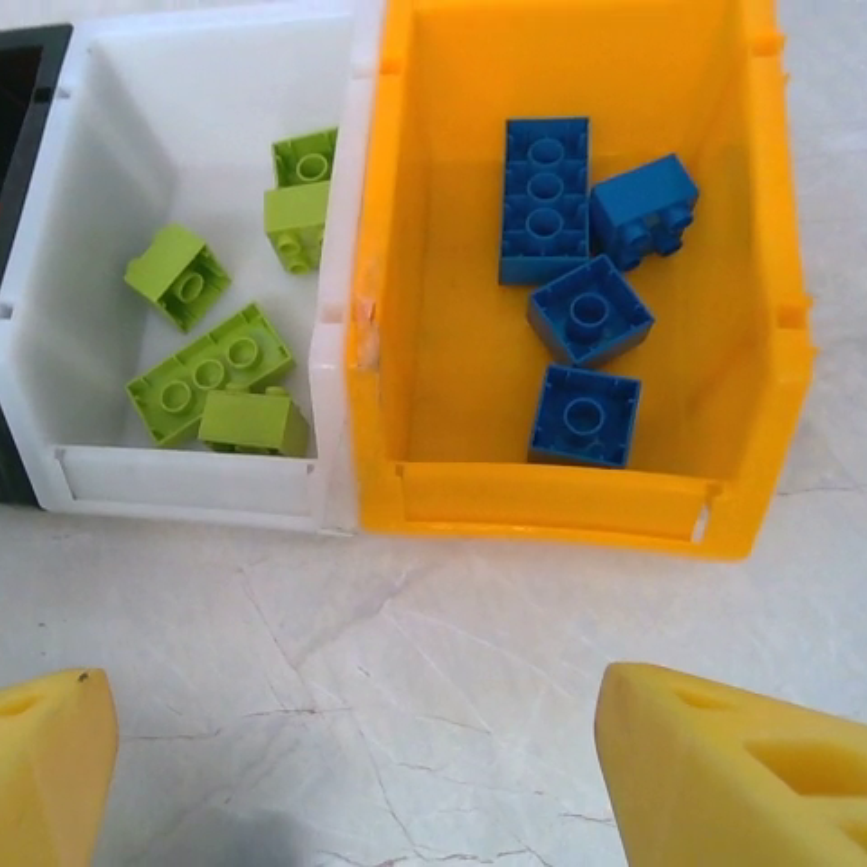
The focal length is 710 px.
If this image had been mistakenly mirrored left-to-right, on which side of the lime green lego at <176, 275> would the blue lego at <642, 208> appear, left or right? left
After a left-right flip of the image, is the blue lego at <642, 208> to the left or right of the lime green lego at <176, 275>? left
